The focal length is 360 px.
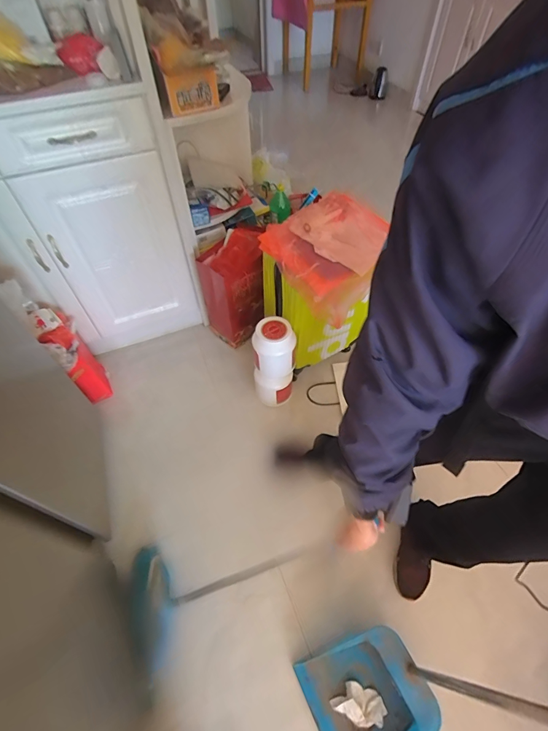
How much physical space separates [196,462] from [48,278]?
0.78m

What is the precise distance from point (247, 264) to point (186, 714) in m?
1.22

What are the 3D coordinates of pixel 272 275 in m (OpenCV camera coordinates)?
(-0.005, -0.276, 1.081)

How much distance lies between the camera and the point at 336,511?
1.04 meters

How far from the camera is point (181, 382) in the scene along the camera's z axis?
1.37 meters

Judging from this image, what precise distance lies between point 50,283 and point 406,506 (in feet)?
4.08

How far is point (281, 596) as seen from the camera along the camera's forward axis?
3.135ft

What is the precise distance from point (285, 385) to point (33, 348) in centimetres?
110.2

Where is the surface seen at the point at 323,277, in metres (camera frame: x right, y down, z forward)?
(0.131, -0.234, 0.941)

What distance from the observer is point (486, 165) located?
16.4cm

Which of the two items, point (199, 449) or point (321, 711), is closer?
point (321, 711)

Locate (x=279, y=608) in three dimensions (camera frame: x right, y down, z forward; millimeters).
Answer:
(15, 638, 941)

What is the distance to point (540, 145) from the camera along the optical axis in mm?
152

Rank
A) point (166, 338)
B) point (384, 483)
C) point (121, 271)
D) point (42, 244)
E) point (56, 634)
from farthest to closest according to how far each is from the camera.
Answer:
point (166, 338) → point (121, 271) → point (42, 244) → point (56, 634) → point (384, 483)

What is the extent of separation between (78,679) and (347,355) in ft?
3.92

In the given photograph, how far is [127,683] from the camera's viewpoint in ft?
2.72

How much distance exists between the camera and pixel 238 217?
4.440 feet

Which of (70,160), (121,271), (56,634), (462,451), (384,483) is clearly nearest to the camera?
(384,483)

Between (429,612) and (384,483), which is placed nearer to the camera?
(384,483)

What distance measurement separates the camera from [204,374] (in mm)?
1373

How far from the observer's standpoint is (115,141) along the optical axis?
944 mm

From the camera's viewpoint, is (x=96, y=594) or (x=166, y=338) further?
(x=166, y=338)

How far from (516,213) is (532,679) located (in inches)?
47.31
